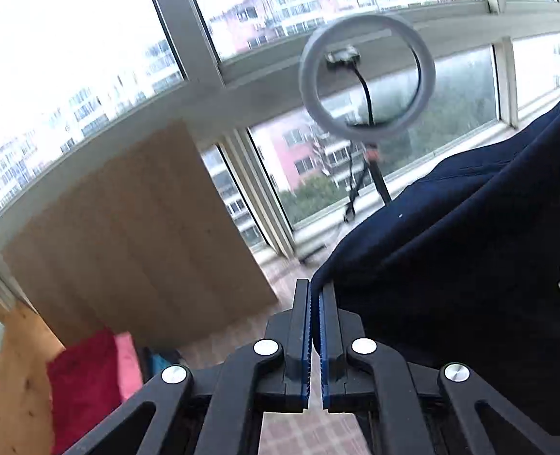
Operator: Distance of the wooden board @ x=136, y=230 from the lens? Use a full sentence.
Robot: The distance from the camera to the wooden board @ x=136, y=230 is 57.3 centimetres.
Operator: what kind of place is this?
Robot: indoors, beside big windows
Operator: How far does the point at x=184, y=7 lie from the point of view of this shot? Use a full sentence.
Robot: The point at x=184, y=7 sits 47.2 centimetres from the camera.
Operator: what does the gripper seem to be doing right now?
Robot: it seems to be holding up a piece of dark navy fabric.
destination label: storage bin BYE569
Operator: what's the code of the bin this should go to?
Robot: it should go to bin BYE569.
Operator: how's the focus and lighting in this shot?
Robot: it's lit by bright daylight, with the background a bit blurry and the sky blown out.
